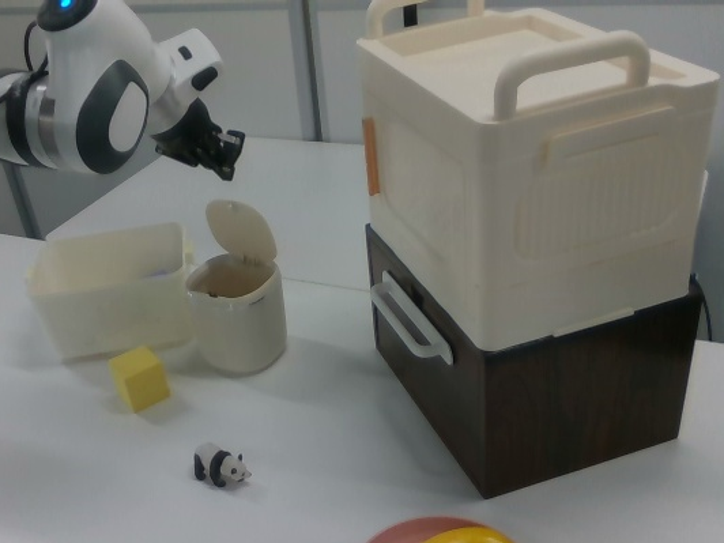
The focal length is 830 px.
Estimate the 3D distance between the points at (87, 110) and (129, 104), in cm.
4.5
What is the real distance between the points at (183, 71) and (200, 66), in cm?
2.0
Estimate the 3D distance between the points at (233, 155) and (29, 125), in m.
0.28
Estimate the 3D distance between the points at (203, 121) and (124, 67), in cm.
16.8
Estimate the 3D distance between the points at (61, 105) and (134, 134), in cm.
7.6
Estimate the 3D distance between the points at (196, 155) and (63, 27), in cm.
28.8
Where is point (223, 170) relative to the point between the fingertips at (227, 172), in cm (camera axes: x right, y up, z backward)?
-0.4, -0.3, 2.6
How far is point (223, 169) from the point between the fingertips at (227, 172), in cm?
2.6
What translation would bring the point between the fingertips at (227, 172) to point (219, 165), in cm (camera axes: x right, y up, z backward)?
-0.7, 0.0, 4.8
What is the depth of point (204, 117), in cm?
98.2
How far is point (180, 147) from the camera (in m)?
0.99
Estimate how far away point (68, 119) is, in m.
0.80
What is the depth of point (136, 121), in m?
0.84
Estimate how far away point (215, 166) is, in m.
1.08
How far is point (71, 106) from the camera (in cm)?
80.3
